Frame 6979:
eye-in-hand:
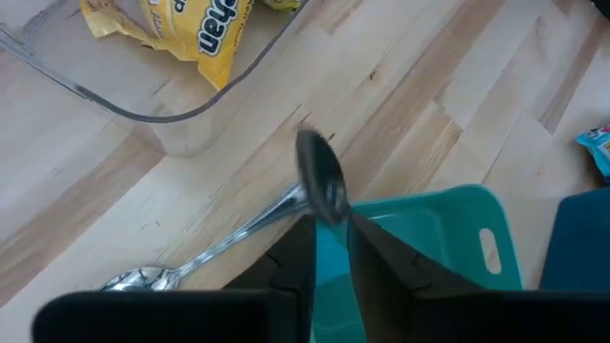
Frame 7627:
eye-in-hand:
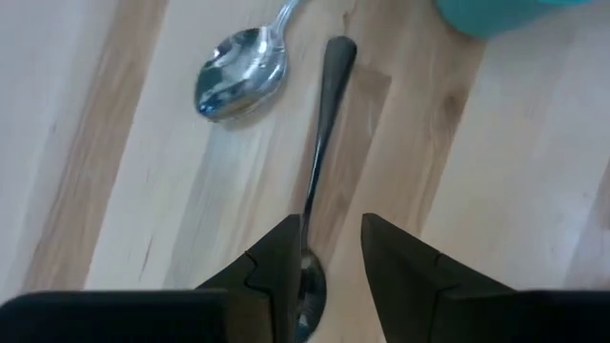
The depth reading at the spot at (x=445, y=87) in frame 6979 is 30.3 centimeters.
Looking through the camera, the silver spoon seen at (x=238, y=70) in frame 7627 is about 15.5 centimeters away.
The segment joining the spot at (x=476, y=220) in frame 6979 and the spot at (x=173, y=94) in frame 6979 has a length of 24.4 centimeters.
